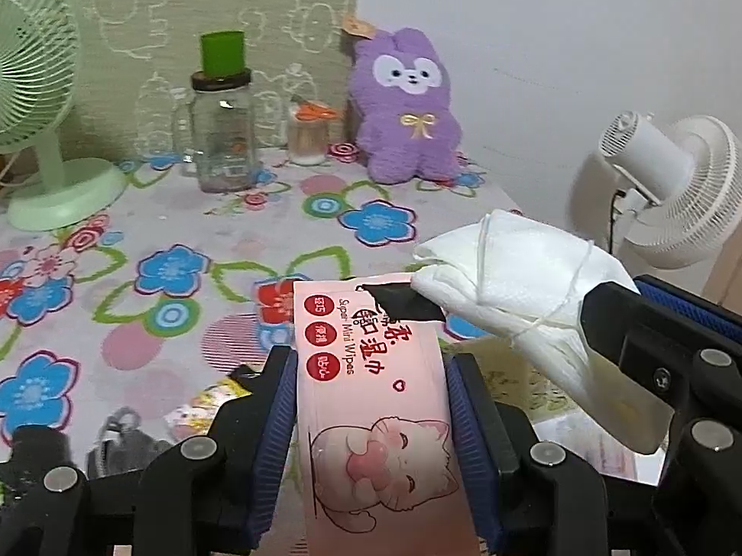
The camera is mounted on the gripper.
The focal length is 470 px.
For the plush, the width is 0.116 m.
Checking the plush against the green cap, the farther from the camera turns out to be the plush.
